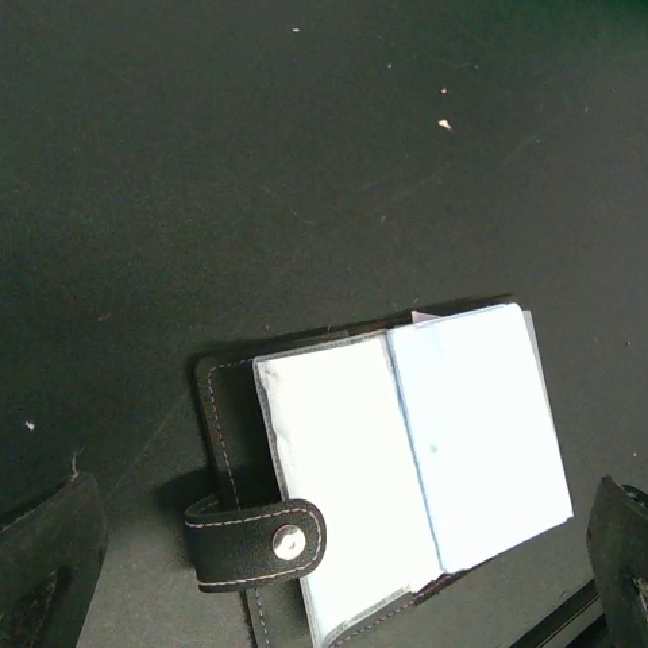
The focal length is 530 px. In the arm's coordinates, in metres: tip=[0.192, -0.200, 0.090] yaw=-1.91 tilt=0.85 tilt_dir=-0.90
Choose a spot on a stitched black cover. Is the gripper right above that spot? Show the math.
Stitched black cover: pixel (230, 412)
Spot straight below the gripper: (212, 488)
Offset right in the image ≈ 0.003 m
Offset up in the image ≈ 0.023 m
Image right, in the arm's axes = (cos(yaw), sin(yaw)) = (cos(-1.91), sin(-1.91)) = (-0.333, -0.943)
Image up, in the arm's axes = (-sin(yaw), cos(yaw)) = (0.943, -0.333)
Move = offset right × image right + offset up × image up = 0.003 × (-0.333, -0.943) + 0.023 × (0.943, -0.333) = (0.021, -0.010) m
Target = tip + move = (0.192, -0.200) + (0.021, -0.010) = (0.213, -0.210) m
Distance to move = √(0.021² + (-0.010)²) = 0.023 m
Lined up (within 0.02 m)? 0.023 ≥ 0.02, so no
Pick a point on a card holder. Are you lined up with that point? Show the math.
Card holder: pixel (230, 527)
Spot straight below the gripper: (212, 488)
Offset right in the image ≈ -0.001 m
Offset up in the image ≈ -0.010 m
Image right, in the arm's axes = (cos(yaw), sin(yaw)) = (cos(-1.91), sin(-1.91)) = (-0.333, -0.943)
Image up, in the arm's axes = (-sin(yaw), cos(yaw)) = (0.943, -0.333)
Move = offset right × image right + offset up × image up = -0.001 × (-0.333, -0.943) + (-0.010) × (0.943, -0.333) = (-0.009, 0.004) m
Target = tip + move = (0.192, -0.200) + (-0.009, 0.004) = (0.183, -0.196) m
Distance to move = √((-0.009)² + 0.004²) = 0.010 m
Lined up (within 0.02 m)? 0.010 < 0.02, so yes
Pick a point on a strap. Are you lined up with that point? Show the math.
Strap: pixel (263, 546)
Spot straight below the gripper: (212, 488)
Offset right in the image ≈ 0.008 m
Offset up in the image ≈ -0.014 m
Image right, in the arm's axes = (cos(yaw), sin(yaw)) = (cos(-1.91), sin(-1.91)) = (-0.333, -0.943)
Image up, in the arm's axes = (-sin(yaw), cos(yaw)) = (0.943, -0.333)
Move = offset right × image right + offset up × image up = 0.008 × (-0.333, -0.943) + (-0.014) × (0.943, -0.333) = (-0.016, -0.003) m
Target = tip + move = (0.192, -0.200) + (-0.016, -0.003) = (0.176, -0.203) m
Distance to move = √((-0.016)² + (-0.003)²) = 0.016 m
Lined up (within 0.02 m)? 0.016 < 0.02, so yes
